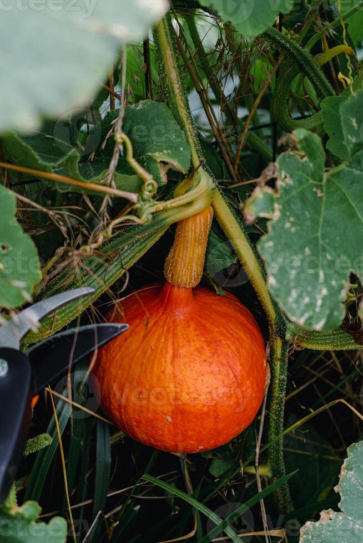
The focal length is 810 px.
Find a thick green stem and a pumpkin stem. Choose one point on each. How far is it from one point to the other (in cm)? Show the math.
Thick green stem: pixel (240, 247), depth ~ 77.1 cm
Pumpkin stem: pixel (188, 250), depth ~ 76.1 cm
Offset across the image ~ 4.9 cm
Depth offset = 77.1 - 76.1 = 1.0 cm
Distance = sqrt(offset across the image**2 + depth offset**2) = sqrt(4.9**2 + 1.0**2) = 5.0 cm
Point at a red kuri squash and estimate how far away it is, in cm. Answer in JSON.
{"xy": [182, 358], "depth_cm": 76.5}
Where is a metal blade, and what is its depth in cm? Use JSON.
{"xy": [67, 351], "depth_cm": 67.3}
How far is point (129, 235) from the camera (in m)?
0.73
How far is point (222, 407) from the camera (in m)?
0.77
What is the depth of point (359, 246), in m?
0.65
